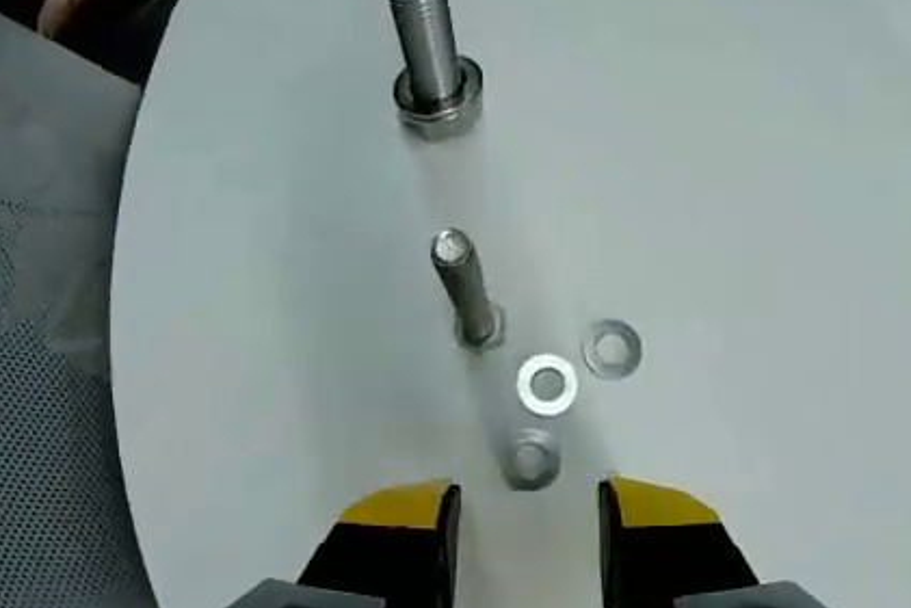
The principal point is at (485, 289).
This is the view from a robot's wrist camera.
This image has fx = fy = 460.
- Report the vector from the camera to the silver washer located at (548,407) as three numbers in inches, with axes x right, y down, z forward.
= 0.5, 1.7, 5.6
